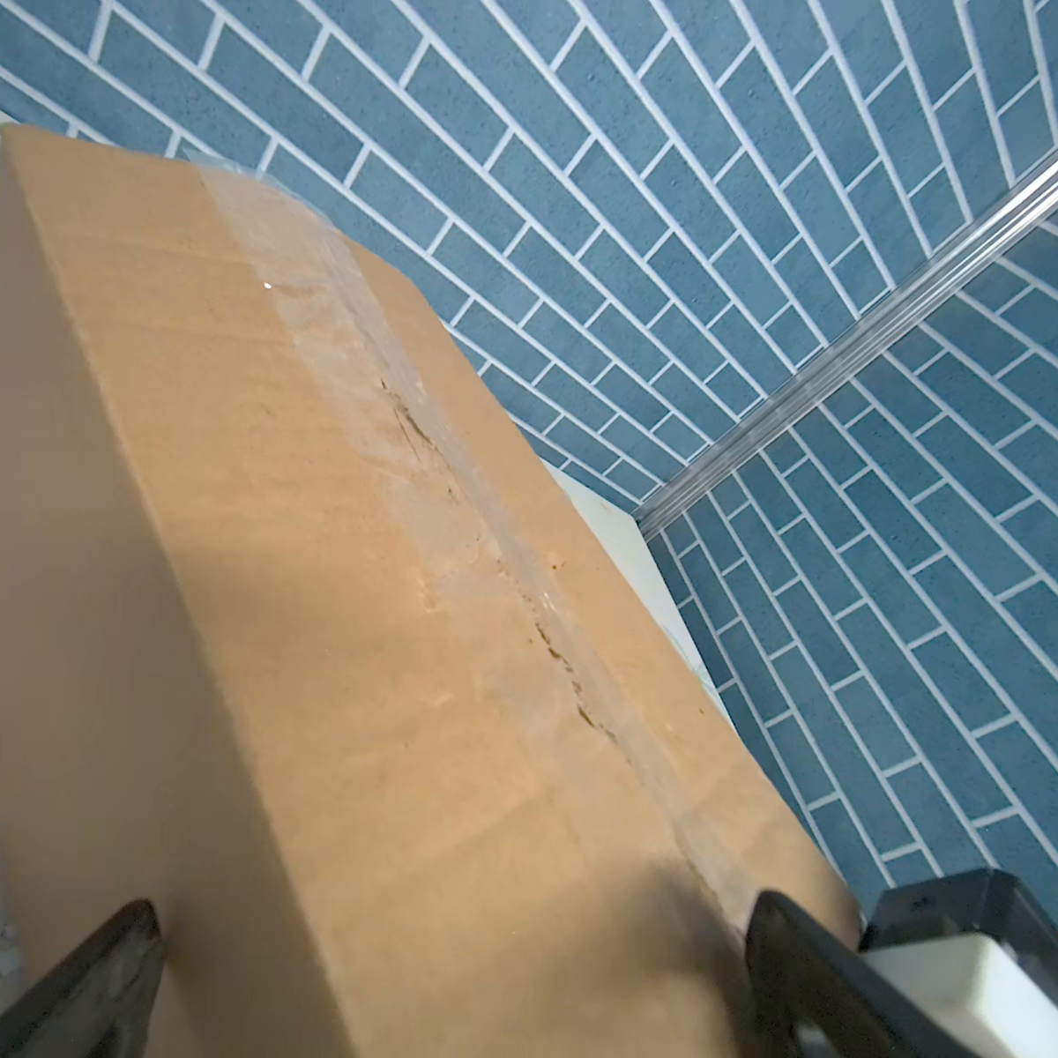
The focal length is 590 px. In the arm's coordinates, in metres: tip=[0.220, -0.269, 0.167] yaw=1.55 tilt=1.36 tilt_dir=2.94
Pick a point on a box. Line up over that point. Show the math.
Box: pixel (340, 711)
Spot straight below the gripper: (444, 923)
Error right in the image ≈ -0.030 m
Error up in the image ≈ 0.017 m
Image right, in the arm's axes = (cos(yaw), sin(yaw)) = (cos(1.55), sin(1.55)) = (0.021, 1.000)
Image up, in the arm's axes = (-sin(yaw), cos(yaw)) = (-1.000, 0.021)
Move = error right × image right + error up × image up = -0.030 × (0.021, 1.000) + 0.017 × (-1.000, 0.021) = (-0.018, -0.030) m
New position = tip + move = (0.220, -0.269) + (-0.018, -0.030) = (0.202, -0.299) m
Length of the move = √((-0.018)² + (-0.030)²) = 0.035 m
Lined up before moving (within 0.02 m)? 0.035 ≥ 0.02, so no
